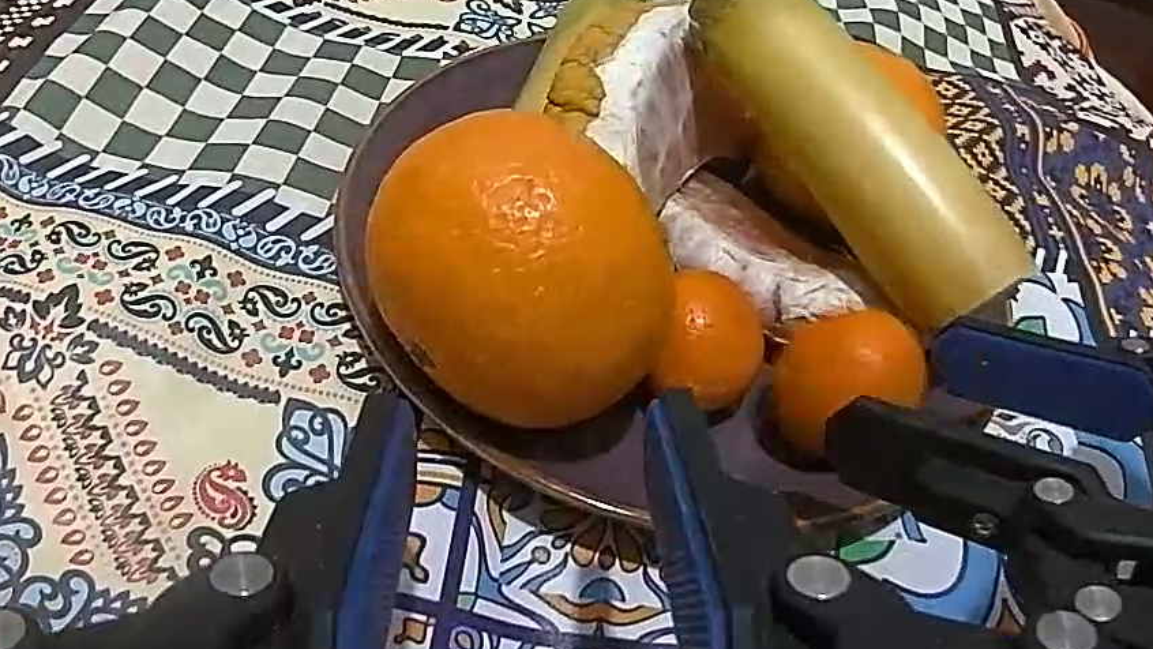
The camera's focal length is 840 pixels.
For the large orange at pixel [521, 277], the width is 5.4cm.
